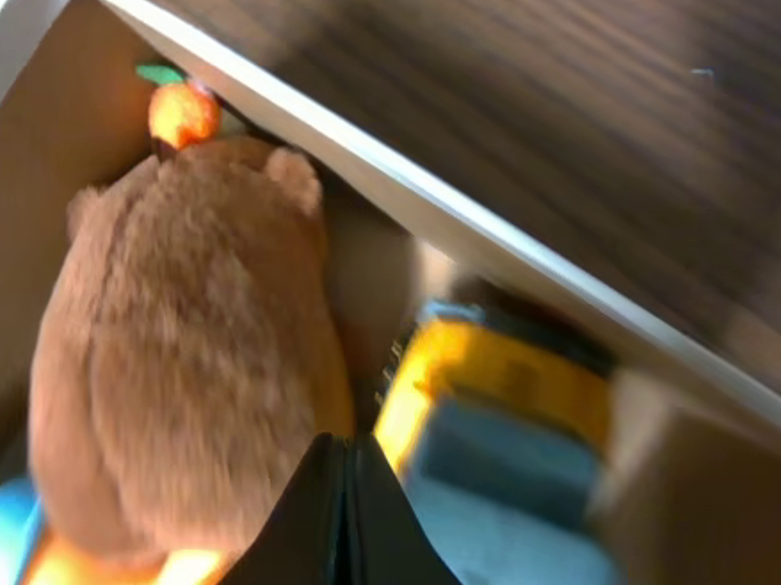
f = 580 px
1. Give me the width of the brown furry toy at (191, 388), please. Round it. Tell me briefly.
Probably around 7 centimeters.
